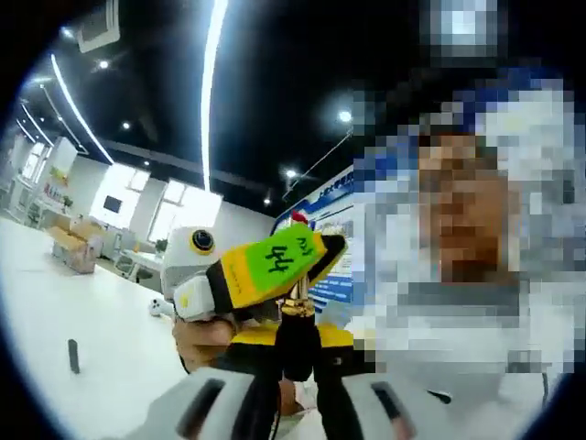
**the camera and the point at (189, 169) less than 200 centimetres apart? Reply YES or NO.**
NO

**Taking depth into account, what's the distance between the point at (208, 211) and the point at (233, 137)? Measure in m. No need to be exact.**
2.34

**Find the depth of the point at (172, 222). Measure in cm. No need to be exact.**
414

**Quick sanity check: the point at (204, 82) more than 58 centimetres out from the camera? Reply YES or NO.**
YES

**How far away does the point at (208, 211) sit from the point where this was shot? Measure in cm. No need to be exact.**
463

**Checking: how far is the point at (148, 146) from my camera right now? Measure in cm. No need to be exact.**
315

